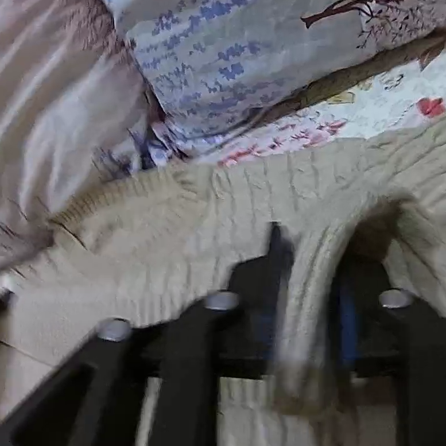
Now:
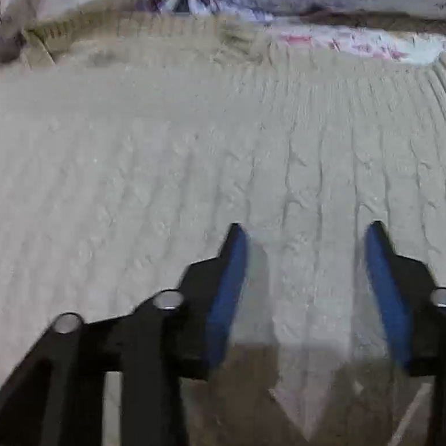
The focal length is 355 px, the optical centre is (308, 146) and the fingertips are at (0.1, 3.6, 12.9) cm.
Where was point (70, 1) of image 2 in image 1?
[63, 193]
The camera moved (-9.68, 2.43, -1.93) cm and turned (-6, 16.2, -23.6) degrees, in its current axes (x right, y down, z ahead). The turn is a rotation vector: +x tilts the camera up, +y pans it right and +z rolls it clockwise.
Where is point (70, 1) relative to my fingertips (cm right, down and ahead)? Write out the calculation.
Same point in image 1: (63, 193)
Lens distortion: too large to triangulate
Estimated depth ≈ 21.0 cm
Right of the camera ≈ -18.1 cm
Down from the camera ≈ -11.1 cm
From the fingertips = (right, down, depth) - fingertips = (-18.1, -11.1, 21.0) - (0.1, 3.6, 12.9) = (-18.2, -14.7, 8.1) cm
Between the fingers? no
